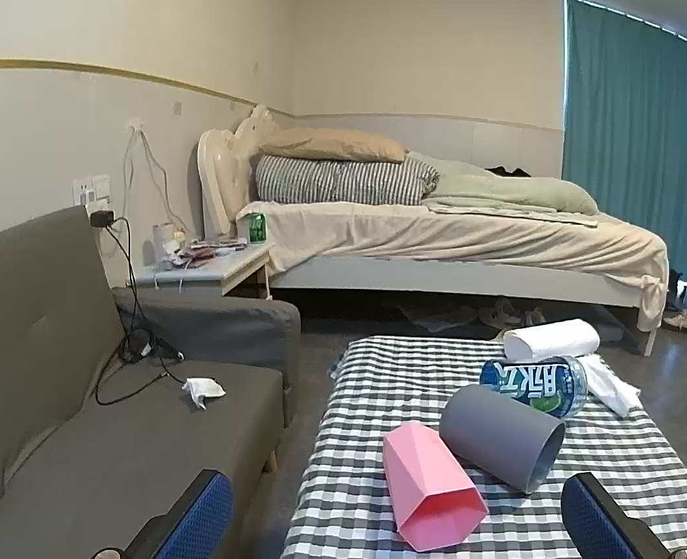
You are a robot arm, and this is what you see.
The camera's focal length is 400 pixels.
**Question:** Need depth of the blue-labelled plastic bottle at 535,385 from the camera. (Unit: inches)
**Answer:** 14.4 in

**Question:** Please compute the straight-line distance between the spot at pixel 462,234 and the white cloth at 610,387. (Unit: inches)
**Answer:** 49.2 in

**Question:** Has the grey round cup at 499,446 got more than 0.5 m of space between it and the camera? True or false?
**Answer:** False

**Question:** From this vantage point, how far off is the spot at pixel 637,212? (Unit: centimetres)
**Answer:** 276.5 cm

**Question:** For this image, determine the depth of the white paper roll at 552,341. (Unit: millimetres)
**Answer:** 495 mm

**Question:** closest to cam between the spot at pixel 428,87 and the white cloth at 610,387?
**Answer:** The white cloth at 610,387

